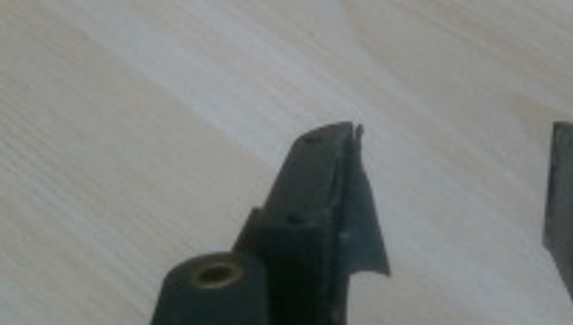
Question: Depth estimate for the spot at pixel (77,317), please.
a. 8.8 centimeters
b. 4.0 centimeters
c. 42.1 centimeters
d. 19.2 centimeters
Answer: d

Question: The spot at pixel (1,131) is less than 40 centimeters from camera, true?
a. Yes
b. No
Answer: a

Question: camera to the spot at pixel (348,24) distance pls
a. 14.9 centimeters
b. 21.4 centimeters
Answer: b

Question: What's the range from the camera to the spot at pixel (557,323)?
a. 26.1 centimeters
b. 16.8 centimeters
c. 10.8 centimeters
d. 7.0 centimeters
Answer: b

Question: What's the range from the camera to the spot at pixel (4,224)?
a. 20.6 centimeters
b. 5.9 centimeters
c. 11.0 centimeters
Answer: a

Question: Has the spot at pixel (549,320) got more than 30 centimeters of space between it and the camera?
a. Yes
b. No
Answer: b

